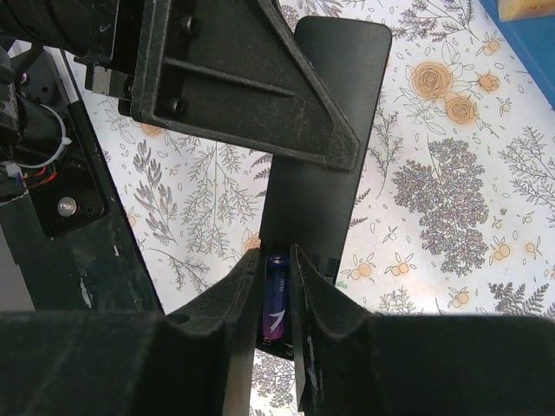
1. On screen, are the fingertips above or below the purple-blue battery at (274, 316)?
above
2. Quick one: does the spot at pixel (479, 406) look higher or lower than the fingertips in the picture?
lower
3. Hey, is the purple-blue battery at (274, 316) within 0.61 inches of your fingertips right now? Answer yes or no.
no
